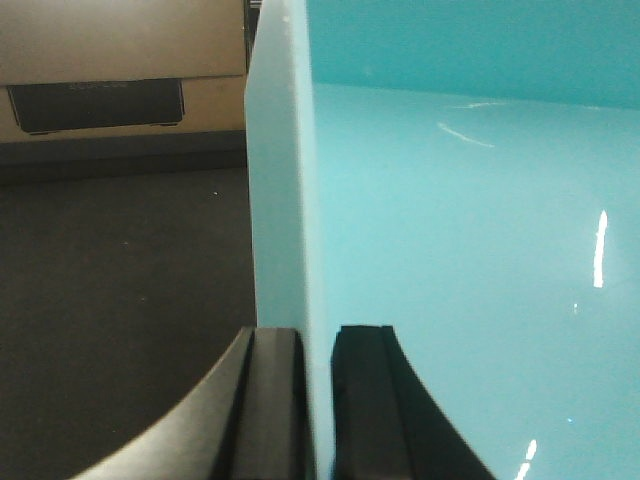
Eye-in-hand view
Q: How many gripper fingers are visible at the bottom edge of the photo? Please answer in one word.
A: Two
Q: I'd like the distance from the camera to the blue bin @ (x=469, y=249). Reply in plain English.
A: That's 22.9 centimeters.
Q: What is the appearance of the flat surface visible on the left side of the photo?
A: Dark and lightly speckled
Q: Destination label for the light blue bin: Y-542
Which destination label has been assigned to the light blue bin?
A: The destination label assigned to the light blue bin is Y-542.
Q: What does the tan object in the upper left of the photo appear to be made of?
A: The tan object appears to be made of cardboard.
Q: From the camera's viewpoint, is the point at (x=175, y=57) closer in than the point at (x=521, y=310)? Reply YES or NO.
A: NO
